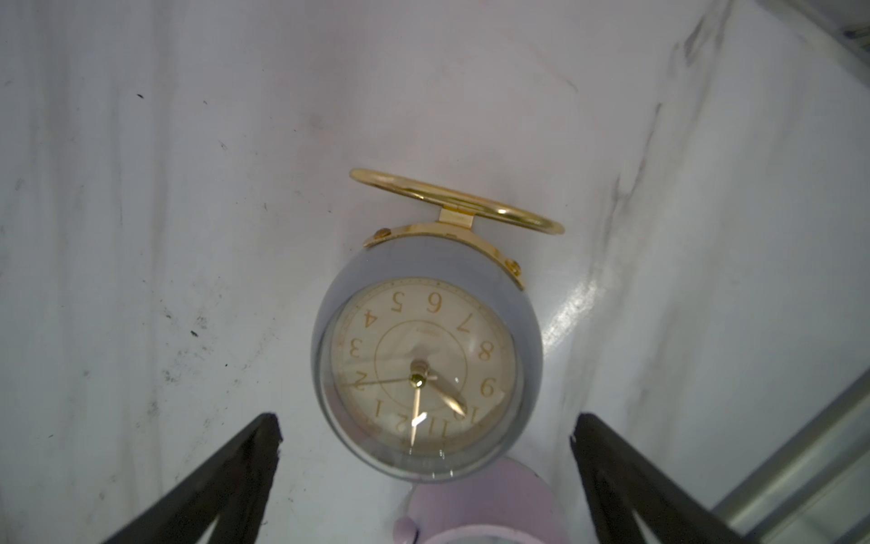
Operator: Gripper needs to face the grey alarm clock located at x=423, y=358. What's the shift across and up/down? In centimetres, please.
Robot: 0.1 cm left, then 1.2 cm up
Operator: Determine the axial distance between the fingertips and the grey alarm clock located at x=423, y=358.
Options: 1.8 cm | 0.8 cm
Robot: 1.8 cm
